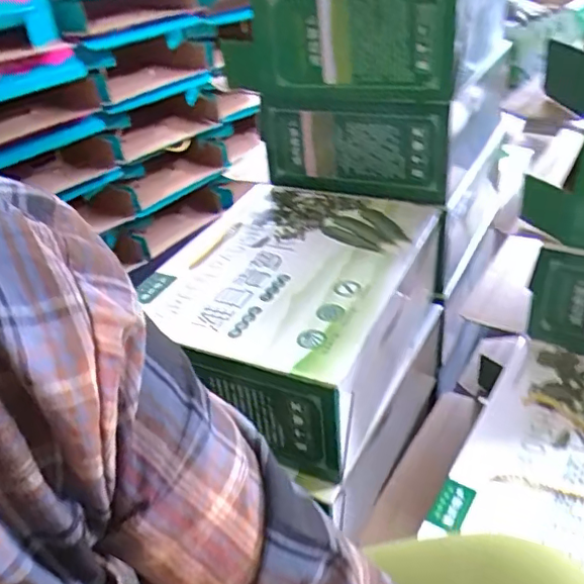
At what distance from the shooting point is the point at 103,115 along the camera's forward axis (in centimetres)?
130.7

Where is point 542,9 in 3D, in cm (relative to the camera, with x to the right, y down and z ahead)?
(83.9, -94.8, 190.7)

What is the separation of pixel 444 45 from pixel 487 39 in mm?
437

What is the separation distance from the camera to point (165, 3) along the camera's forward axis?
1.461 meters

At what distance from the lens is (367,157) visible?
77.2 centimetres

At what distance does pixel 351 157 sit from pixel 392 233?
5.70 inches

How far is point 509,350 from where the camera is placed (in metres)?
0.773

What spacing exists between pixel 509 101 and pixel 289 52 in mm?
284

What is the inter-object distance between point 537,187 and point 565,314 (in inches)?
6.14

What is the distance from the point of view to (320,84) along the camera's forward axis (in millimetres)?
745

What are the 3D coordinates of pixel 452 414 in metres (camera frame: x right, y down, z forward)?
(0.231, 0.177, 0.819)

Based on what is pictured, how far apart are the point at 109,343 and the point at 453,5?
23.00 inches

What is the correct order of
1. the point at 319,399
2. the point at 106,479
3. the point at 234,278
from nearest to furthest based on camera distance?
1. the point at 106,479
2. the point at 319,399
3. the point at 234,278

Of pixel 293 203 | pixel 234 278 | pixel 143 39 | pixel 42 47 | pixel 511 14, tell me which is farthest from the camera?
pixel 511 14

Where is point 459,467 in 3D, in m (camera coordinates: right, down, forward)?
(0.170, 0.178, 0.576)

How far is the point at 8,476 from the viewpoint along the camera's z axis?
18.9cm

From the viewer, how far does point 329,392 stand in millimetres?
487

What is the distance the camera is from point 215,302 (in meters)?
0.602

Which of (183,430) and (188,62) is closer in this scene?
(183,430)

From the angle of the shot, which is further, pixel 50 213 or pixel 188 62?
pixel 188 62

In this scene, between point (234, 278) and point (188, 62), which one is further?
point (188, 62)

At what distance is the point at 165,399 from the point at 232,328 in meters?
0.327

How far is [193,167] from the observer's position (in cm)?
174.6
